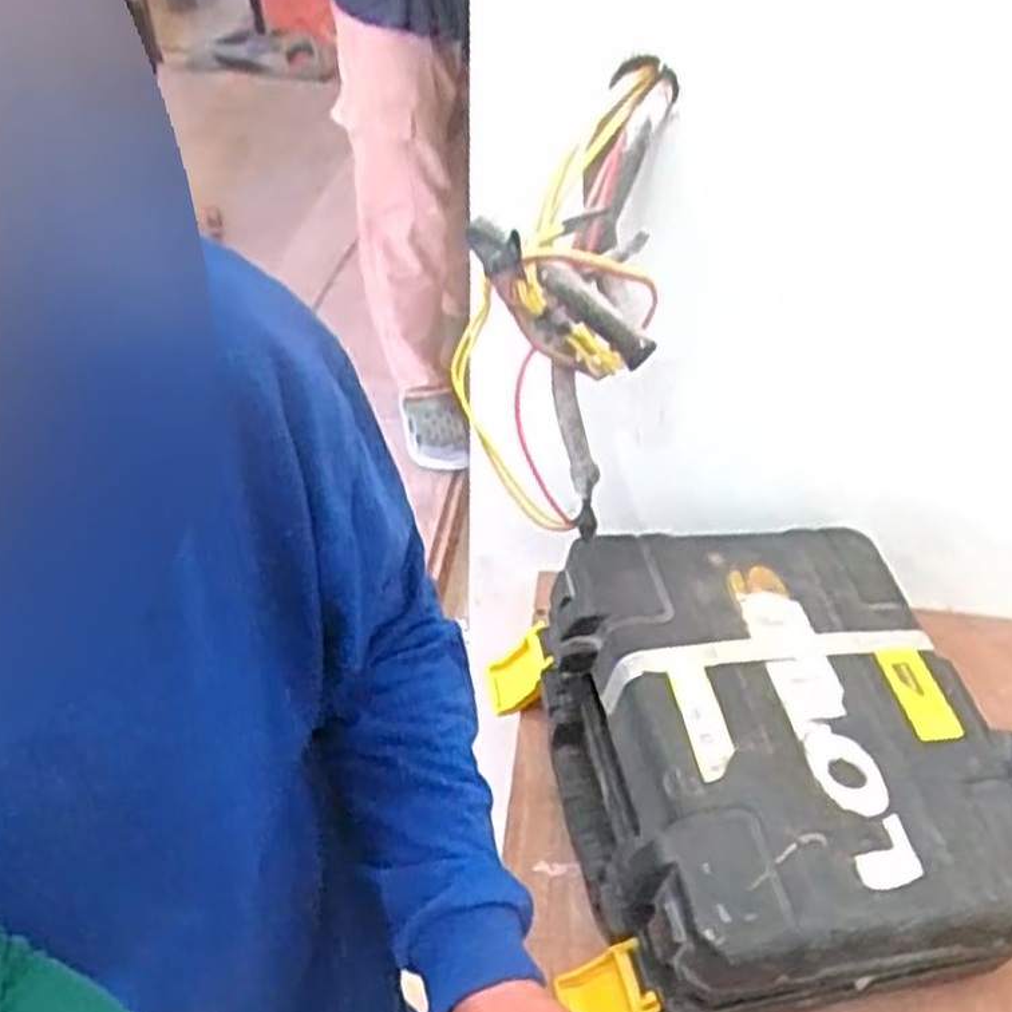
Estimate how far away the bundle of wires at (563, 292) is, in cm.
61.1
